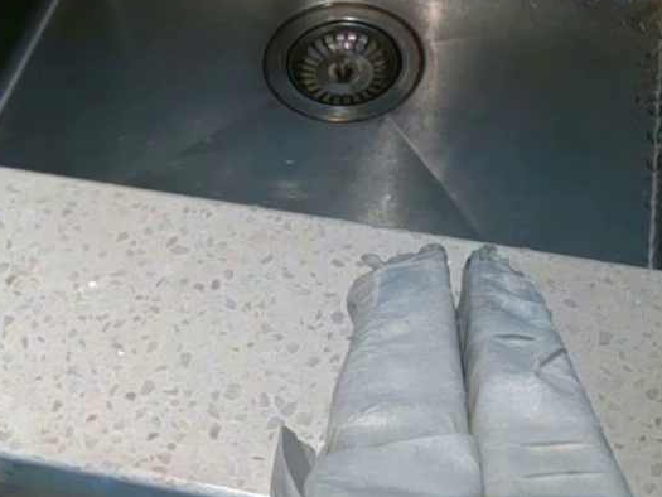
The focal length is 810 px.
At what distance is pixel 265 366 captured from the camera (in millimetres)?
244

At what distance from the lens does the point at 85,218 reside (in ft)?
0.906

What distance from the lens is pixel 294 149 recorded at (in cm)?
57.9

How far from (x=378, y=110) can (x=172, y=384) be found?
382mm

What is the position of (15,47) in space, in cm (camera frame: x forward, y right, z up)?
(62.4, -23.2, 14.6)

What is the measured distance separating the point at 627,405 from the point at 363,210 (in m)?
0.334

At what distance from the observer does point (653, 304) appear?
0.246m

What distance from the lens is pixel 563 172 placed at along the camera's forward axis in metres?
0.548

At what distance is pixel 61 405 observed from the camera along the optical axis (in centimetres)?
24.1

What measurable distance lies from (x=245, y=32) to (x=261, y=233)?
40.0 centimetres

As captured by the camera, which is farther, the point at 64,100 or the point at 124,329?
the point at 64,100

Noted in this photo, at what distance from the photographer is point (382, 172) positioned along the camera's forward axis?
0.563 metres

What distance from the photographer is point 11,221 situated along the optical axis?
277 millimetres

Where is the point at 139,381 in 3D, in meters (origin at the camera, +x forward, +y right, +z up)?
(0.244, -0.058, -0.040)

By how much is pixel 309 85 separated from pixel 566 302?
0.391 m

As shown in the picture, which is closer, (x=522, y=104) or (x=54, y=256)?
(x=54, y=256)

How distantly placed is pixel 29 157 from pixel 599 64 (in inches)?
16.16

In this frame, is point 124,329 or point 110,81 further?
point 110,81

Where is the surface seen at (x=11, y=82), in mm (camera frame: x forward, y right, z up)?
(617, -233, 119)

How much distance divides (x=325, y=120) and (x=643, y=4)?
25.9cm

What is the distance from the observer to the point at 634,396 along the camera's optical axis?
23.1cm
